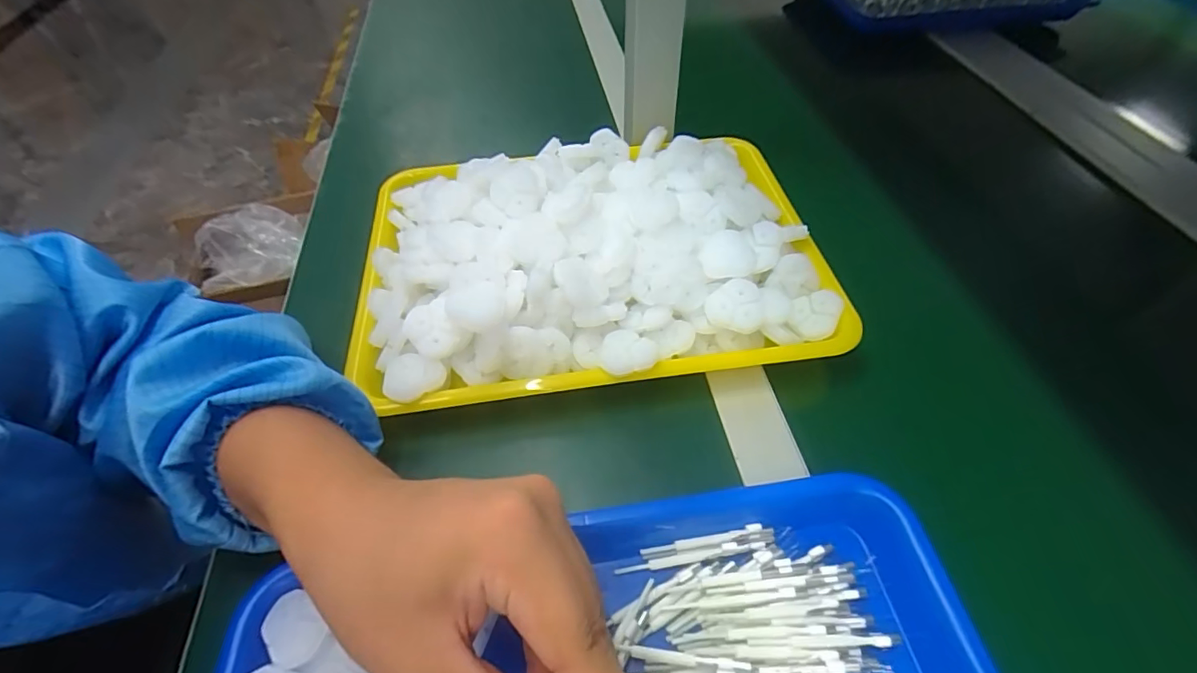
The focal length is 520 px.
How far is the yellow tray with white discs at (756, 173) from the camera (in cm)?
37.3
